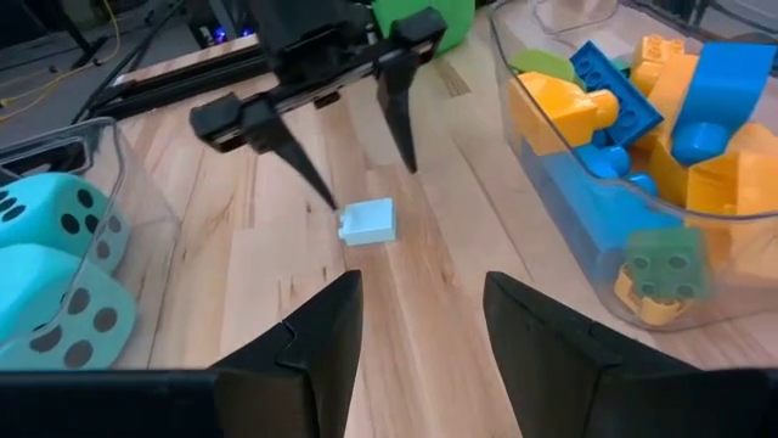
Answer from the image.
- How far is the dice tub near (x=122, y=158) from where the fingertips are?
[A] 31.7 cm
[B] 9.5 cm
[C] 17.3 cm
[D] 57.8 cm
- [A] 31.7 cm
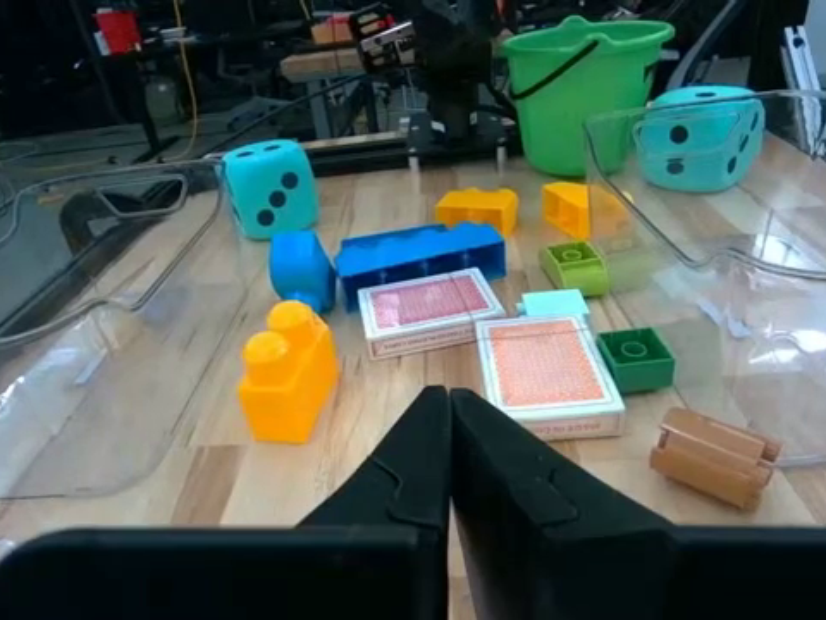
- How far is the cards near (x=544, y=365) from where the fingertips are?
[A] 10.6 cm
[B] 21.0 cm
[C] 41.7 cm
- [B] 21.0 cm
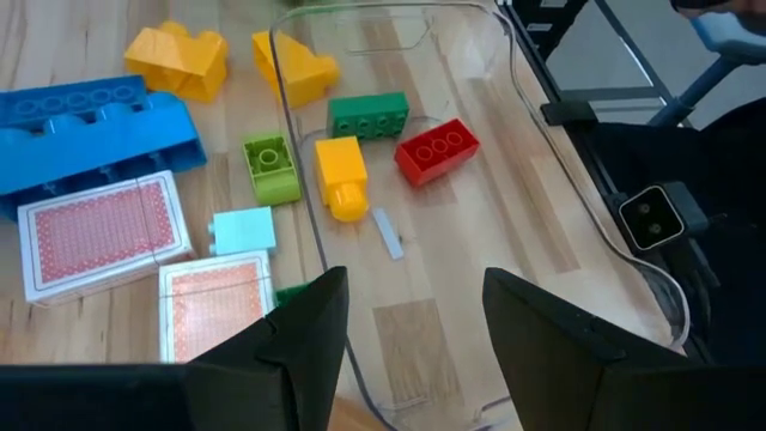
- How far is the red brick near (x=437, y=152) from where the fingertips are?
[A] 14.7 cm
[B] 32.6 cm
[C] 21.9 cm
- [C] 21.9 cm
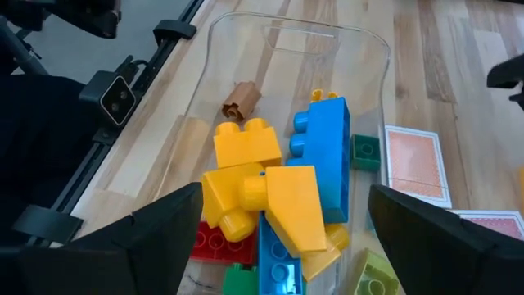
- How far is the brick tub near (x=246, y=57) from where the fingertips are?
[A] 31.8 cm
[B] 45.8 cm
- [A] 31.8 cm
